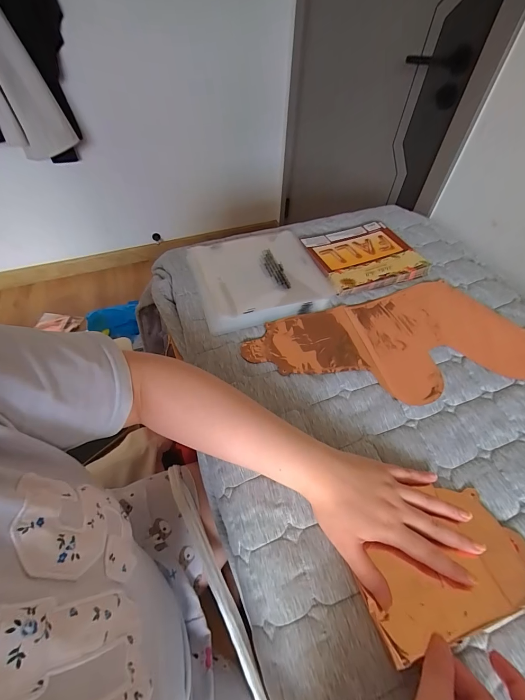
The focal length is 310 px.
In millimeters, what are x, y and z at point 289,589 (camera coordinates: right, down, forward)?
(26, 230, 295)

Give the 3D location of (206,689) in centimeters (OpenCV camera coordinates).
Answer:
(-7.4, 45.1, 40.8)

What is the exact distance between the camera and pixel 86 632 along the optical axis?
203 millimetres

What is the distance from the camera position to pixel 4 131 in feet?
3.191

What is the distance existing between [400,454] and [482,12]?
3.163ft

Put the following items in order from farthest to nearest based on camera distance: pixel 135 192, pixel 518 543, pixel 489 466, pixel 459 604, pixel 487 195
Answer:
pixel 135 192
pixel 487 195
pixel 489 466
pixel 518 543
pixel 459 604

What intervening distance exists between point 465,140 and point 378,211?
1.099 ft

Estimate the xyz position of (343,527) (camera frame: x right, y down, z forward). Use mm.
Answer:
(80, 174, 301)

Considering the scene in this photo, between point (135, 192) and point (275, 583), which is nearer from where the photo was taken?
point (275, 583)

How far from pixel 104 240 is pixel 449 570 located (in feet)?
6.482

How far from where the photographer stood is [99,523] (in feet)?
0.860

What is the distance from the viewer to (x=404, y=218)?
0.700 meters

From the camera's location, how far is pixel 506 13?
0.634 m

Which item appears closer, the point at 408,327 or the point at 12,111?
the point at 408,327

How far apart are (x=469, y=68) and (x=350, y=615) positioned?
1.088 m

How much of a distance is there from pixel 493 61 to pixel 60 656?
1.142 m

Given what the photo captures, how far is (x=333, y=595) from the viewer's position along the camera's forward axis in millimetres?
293

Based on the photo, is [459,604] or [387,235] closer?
[459,604]

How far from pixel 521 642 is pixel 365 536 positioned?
6.12 inches

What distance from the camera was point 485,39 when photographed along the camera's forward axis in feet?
2.244

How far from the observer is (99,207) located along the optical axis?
4.944 feet

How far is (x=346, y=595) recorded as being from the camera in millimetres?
293

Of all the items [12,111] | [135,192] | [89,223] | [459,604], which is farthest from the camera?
[89,223]
